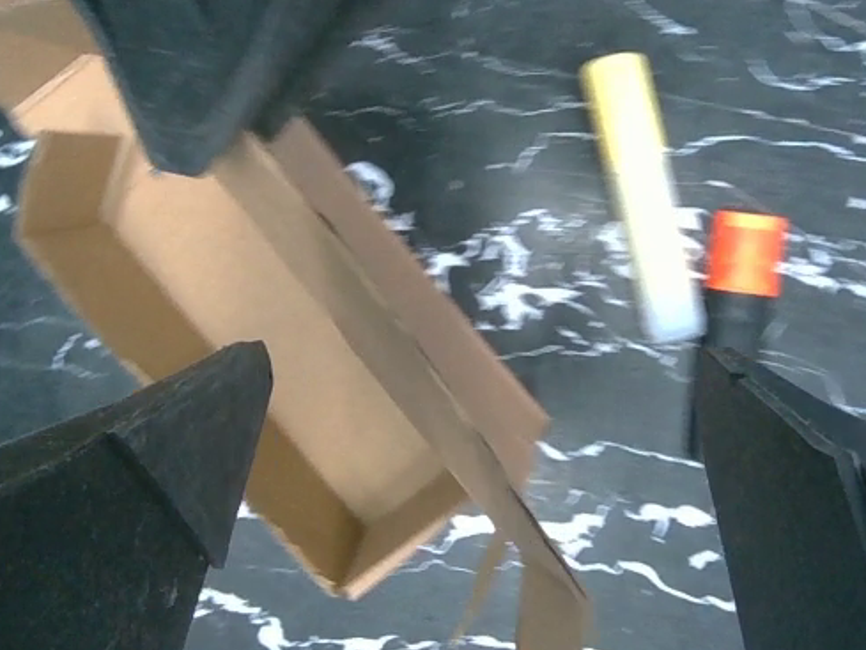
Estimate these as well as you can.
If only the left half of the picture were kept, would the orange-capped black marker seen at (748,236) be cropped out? yes
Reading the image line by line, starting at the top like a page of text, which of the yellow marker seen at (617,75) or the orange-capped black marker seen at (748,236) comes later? the orange-capped black marker
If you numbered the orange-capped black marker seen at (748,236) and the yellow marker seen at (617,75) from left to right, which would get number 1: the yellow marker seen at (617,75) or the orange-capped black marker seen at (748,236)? the yellow marker
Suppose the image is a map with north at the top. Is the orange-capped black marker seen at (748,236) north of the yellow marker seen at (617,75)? no
